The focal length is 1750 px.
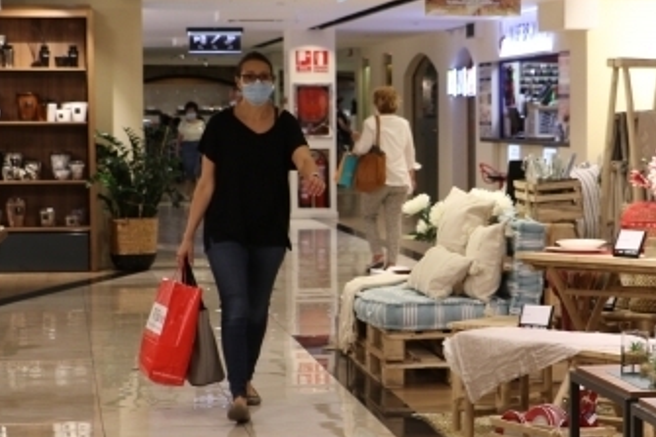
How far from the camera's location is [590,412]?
658 cm

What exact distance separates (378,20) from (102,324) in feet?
39.1

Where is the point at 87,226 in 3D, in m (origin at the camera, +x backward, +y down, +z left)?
(-16.60, 0.08, 2.26)

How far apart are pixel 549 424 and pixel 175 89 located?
35.5 meters

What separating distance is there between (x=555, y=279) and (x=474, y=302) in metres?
0.42

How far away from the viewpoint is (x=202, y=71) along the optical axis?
137 ft

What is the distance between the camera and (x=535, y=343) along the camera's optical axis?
7.00m

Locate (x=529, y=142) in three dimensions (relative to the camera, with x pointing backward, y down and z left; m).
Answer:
(-20.92, -0.92, -2.43)

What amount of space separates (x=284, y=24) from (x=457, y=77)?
2750 millimetres

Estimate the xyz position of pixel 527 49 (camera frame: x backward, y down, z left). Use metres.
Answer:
(-20.85, -2.02, -2.39)

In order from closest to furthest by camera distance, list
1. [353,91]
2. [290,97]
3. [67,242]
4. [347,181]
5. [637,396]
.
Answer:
[637,396] → [347,181] → [67,242] → [290,97] → [353,91]

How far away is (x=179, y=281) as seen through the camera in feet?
26.0

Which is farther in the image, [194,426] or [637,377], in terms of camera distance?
[194,426]

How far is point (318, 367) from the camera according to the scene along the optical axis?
957 centimetres

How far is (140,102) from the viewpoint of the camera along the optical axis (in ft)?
57.8

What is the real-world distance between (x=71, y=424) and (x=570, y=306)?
8.41 ft

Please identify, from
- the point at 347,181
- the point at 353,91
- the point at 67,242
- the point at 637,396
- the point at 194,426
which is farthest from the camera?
the point at 353,91

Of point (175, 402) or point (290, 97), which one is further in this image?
point (290, 97)

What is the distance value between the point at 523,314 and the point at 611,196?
6.83 meters

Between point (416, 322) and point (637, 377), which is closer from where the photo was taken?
point (637, 377)

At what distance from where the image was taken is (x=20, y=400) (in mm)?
8558

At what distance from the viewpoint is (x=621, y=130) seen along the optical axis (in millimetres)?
14536

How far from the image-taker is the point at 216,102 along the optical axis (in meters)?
41.8
